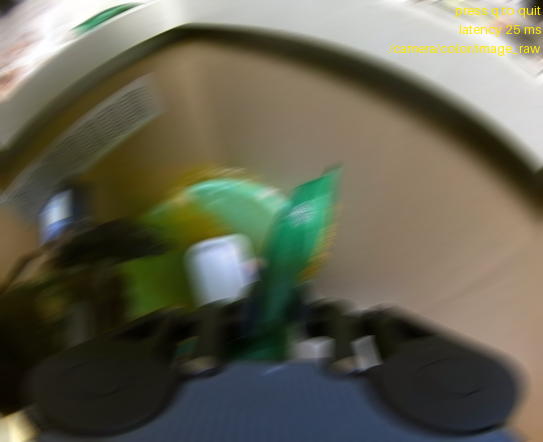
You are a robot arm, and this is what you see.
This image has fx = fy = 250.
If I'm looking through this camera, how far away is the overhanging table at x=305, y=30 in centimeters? 16.3 centimeters
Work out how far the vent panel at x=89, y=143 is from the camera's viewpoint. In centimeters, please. 29.1 centimeters
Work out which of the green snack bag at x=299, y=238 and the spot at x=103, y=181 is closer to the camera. the green snack bag at x=299, y=238
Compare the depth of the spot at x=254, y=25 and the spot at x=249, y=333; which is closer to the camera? the spot at x=249, y=333
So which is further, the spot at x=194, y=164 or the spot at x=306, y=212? the spot at x=194, y=164
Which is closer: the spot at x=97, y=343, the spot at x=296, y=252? the spot at x=97, y=343
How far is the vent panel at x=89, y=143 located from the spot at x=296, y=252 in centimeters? 35.9 centimeters
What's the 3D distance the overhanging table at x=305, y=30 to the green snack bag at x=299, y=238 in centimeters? 17.5 centimeters
